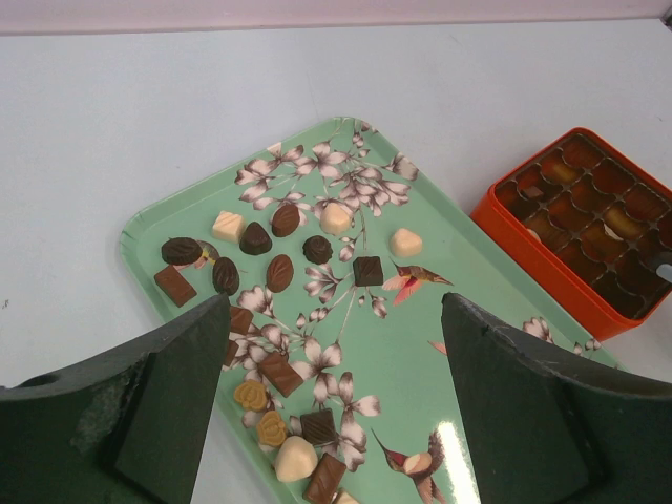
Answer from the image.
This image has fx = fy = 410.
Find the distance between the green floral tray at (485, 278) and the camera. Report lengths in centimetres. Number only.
41.8
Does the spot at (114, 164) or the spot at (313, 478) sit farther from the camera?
spot at (114, 164)
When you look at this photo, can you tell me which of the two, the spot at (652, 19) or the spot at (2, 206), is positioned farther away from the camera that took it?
spot at (652, 19)
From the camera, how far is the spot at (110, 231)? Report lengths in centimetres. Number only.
39.5
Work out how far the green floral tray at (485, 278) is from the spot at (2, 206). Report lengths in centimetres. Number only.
48.3
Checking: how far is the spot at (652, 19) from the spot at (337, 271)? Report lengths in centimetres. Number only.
79.1
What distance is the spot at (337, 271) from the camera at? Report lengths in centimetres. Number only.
40.0
